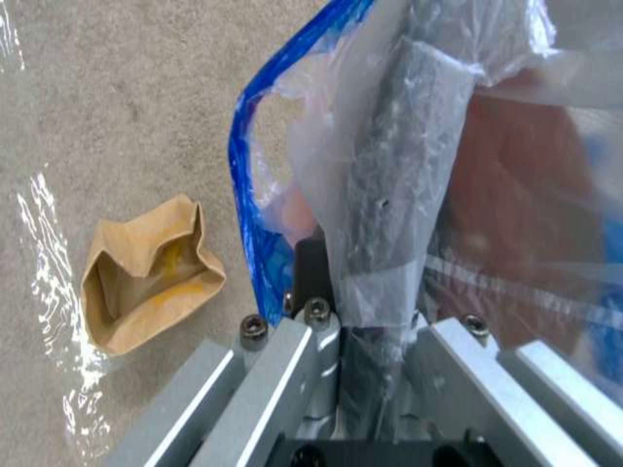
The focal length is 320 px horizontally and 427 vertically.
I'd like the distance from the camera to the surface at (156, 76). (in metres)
0.423 m
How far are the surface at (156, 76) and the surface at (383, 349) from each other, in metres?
0.442 m
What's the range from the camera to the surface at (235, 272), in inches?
17.2 in
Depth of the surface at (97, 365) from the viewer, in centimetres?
36.8 cm
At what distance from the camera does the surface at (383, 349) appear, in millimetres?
91 mm
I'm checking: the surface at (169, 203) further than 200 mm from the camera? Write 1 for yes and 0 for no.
1
